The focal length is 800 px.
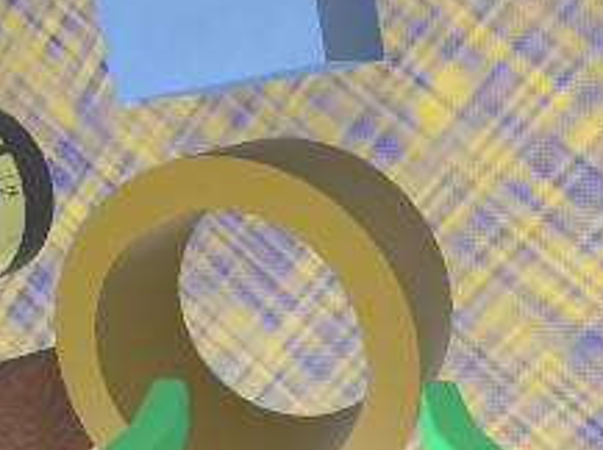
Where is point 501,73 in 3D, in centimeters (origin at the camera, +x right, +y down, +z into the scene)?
(5.4, -4.1, 21.4)

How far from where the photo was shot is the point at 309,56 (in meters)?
0.17

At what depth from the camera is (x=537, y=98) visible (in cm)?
21.3

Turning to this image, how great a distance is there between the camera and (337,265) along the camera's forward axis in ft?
0.62

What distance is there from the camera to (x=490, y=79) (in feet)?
0.71

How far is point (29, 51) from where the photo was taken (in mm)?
263

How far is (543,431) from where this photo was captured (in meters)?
0.23

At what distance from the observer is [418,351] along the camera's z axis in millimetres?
187

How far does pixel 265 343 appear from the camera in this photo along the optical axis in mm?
255

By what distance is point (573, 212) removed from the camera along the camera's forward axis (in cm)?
21.5
